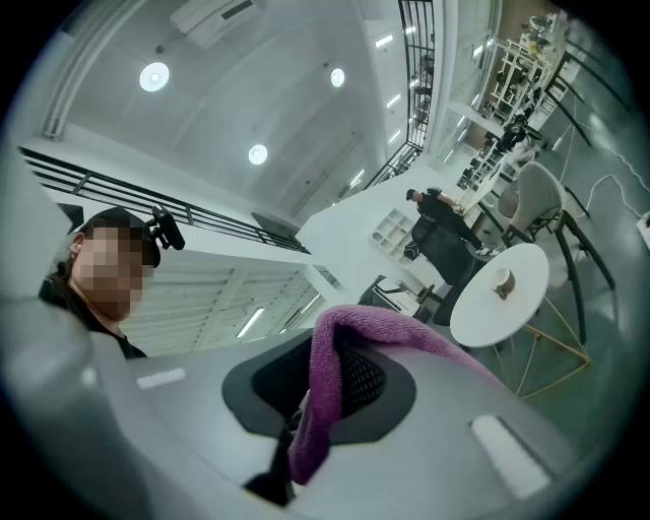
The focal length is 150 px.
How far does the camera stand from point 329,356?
82 millimetres

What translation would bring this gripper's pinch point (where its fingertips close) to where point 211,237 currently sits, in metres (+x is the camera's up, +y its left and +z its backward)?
(0.274, 1.417, -1.560)

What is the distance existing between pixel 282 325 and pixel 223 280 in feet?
10.592

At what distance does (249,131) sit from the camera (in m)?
2.927

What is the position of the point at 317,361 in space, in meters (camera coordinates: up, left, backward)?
(-0.063, 0.005, -0.081)

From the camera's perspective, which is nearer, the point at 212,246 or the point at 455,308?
the point at 455,308

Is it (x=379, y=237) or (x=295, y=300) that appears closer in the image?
(x=379, y=237)

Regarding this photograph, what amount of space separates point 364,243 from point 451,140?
4.787 meters

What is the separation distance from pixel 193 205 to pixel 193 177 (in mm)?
1615

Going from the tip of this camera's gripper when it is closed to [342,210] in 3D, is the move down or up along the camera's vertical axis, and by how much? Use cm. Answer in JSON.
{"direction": "up", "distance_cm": 119.1}

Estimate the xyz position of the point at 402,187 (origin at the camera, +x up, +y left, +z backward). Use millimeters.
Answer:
(1655, -1894, -3366)

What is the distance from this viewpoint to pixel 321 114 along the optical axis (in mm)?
3736

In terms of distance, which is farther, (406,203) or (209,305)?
(406,203)

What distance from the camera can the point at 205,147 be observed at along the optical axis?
2.489m

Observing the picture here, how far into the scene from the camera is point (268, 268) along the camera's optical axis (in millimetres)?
2385

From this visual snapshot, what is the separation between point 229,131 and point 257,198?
2.078m

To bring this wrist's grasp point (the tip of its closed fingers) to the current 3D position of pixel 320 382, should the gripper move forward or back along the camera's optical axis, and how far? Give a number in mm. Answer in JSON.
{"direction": "back", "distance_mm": 28}

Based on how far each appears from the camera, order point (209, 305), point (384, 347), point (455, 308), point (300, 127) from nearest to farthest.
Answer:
point (384, 347), point (455, 308), point (209, 305), point (300, 127)

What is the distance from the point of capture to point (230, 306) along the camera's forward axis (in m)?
2.593

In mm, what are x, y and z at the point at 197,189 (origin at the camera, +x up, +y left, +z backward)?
(1481, 2892, -2730)

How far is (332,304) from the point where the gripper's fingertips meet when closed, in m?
3.001

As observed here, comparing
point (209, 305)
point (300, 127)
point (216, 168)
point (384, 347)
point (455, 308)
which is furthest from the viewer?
point (300, 127)

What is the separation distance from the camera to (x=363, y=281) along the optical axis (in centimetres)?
355.2

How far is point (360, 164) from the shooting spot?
6157 mm

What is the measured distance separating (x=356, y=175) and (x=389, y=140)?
2001mm

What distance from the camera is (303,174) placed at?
16.299ft

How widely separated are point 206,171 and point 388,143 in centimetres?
623.1
